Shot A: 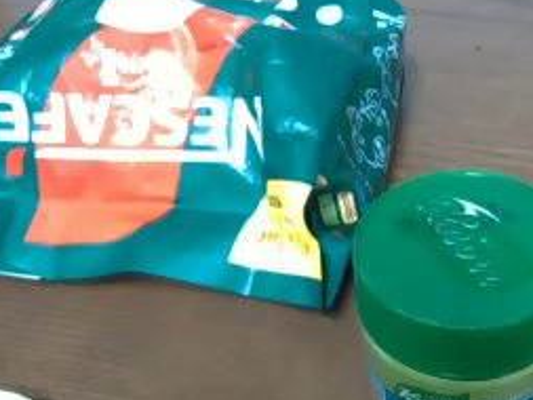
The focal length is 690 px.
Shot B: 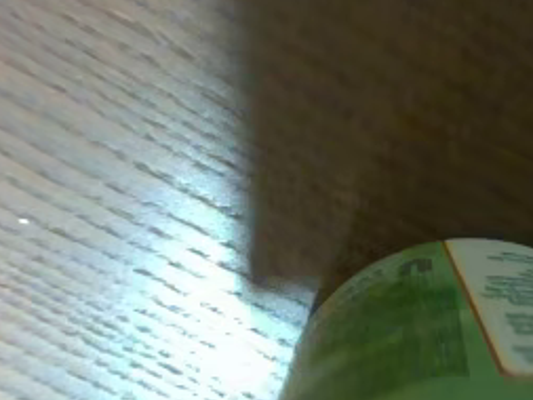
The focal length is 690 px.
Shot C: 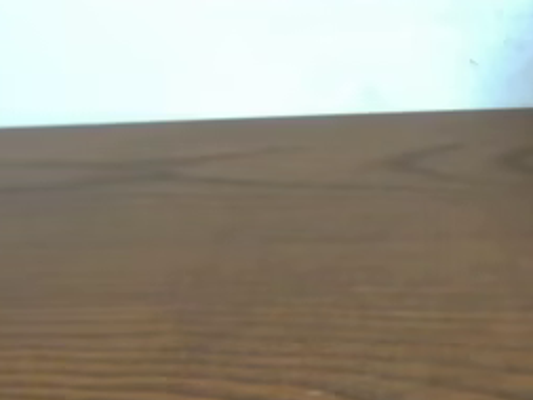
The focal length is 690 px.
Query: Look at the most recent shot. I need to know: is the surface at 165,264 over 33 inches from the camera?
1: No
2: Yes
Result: 1: No
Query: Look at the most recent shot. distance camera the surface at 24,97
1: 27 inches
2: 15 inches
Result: 1: 27 inches
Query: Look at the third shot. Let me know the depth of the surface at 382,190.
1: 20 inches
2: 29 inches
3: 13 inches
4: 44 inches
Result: 1: 20 inches
